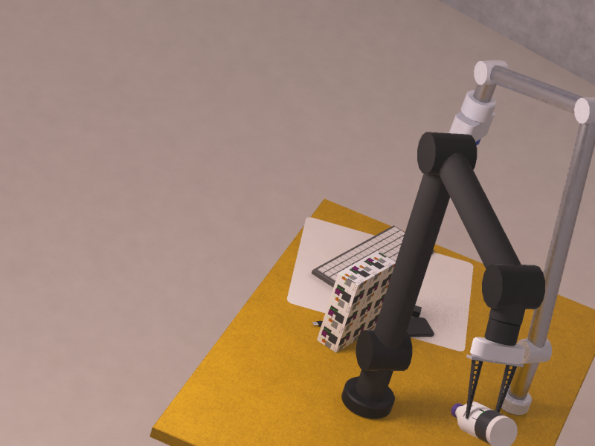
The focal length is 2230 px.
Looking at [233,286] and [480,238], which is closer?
[480,238]

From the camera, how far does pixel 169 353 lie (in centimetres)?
649.5

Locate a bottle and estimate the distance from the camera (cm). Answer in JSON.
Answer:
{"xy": [486, 424], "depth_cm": 443.4}

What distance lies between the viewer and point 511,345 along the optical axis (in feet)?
14.659

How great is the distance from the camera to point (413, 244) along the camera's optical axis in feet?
15.638

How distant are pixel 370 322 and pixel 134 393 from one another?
1.256 m

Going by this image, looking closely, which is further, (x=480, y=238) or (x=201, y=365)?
(x=201, y=365)

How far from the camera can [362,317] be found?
5.176 m

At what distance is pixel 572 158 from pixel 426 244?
1.287 feet

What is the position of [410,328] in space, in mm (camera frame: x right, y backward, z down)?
(269, -5303, 252)

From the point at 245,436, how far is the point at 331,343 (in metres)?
0.437

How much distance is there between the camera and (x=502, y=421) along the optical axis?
4.425 m

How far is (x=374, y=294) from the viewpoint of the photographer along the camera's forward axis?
5.165m

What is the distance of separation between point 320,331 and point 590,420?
1829 mm

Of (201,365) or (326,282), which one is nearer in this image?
(201,365)

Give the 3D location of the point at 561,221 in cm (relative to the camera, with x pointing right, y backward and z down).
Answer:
(58.2, -492.7, -0.4)

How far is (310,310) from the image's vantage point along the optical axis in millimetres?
5277

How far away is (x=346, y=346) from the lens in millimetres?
5185
